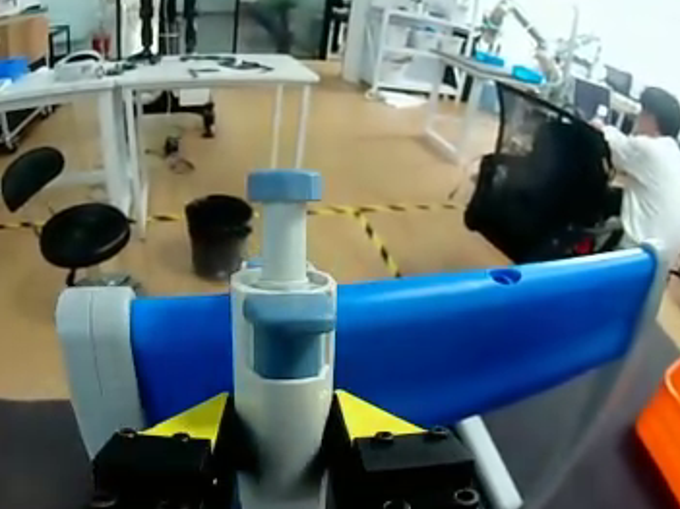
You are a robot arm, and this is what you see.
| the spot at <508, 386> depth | 17 cm |
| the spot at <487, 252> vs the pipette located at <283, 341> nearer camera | the pipette located at <283, 341> |
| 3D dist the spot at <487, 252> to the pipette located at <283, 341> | 217 cm |
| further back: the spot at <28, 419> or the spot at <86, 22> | the spot at <86, 22> |
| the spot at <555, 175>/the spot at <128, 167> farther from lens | the spot at <128, 167> |
